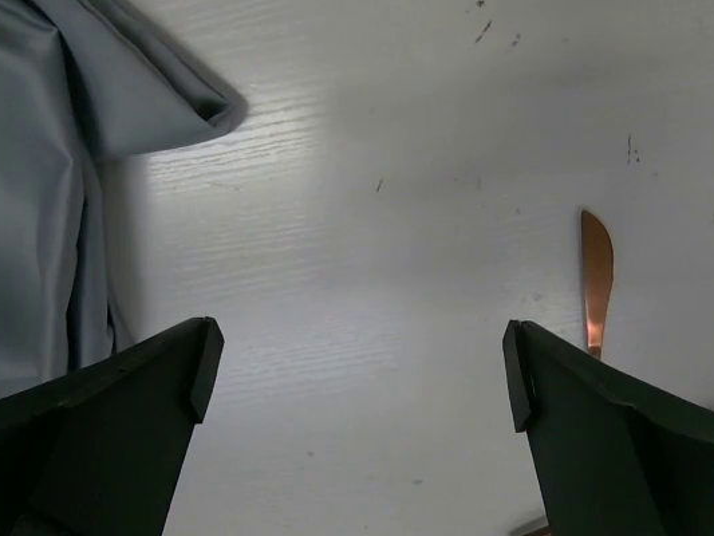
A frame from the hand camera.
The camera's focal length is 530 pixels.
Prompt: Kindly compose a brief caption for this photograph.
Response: Robotic gripper above a scuffed pale tabletop

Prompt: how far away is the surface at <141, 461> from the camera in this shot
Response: It's 11.1 centimeters away.

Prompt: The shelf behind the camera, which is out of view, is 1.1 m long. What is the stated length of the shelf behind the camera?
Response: The shelf is stated to be 1.1 m long.

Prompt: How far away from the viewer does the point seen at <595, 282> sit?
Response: It's roughly 25.6 centimeters from the lens.

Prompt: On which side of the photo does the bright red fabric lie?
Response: The left, but the fabric is grey.

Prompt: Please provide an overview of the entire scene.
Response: Two dark gripper jaws extend from the lower corners over a pale, scuffed surface with faint grain lines. A folded, smooth grey fabric occupies the left side, and a copper-coloured knife lies on the right, partly hidden by a jaw. A small part of another object is visible at the bottom edge.

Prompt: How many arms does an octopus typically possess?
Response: Eight arms

